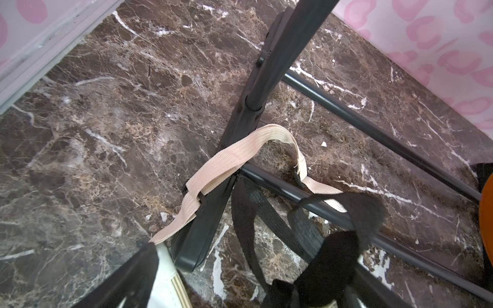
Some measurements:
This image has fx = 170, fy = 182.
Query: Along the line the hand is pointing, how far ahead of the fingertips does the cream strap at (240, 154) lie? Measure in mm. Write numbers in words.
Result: one hundred twenty-one millimetres
